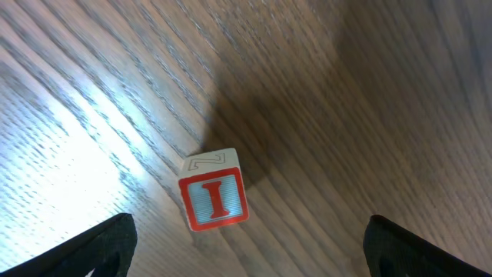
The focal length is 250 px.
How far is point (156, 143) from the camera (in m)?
0.141
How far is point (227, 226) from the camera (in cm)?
16.1
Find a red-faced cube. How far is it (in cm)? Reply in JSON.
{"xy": [211, 179], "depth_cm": 11.9}
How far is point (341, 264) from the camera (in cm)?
18.2
